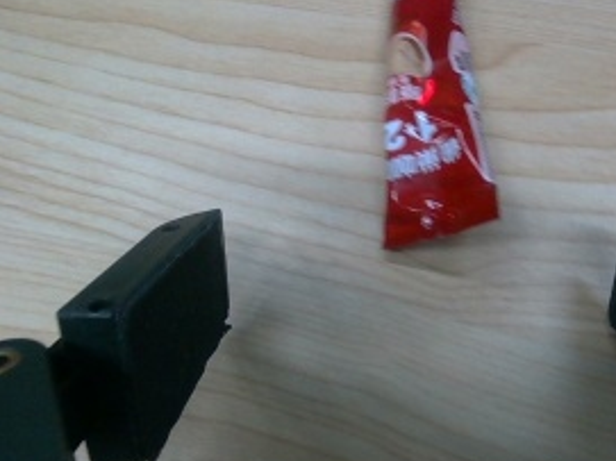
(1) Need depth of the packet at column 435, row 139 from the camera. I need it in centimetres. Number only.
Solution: 10.7
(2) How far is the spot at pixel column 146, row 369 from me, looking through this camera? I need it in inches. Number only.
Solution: 2.7
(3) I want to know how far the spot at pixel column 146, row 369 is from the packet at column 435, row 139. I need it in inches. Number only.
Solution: 2.9
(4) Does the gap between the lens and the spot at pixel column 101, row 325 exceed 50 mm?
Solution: Yep.
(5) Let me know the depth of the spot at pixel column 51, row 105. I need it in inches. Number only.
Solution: 5.8
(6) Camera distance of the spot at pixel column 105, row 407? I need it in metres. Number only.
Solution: 0.068
